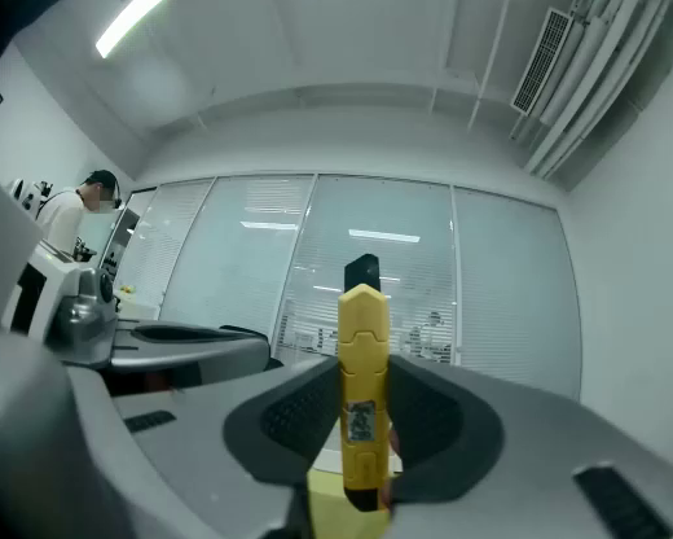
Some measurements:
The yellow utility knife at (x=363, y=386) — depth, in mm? approximately 105mm
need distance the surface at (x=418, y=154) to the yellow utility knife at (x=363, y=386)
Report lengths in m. approximately 1.796m
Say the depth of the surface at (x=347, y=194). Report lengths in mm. approximately 1378mm
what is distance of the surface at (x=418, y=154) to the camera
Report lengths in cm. approximately 140.6cm
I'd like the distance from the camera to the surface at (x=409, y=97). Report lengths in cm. approximately 159.7cm
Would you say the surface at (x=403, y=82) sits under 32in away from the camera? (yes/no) no
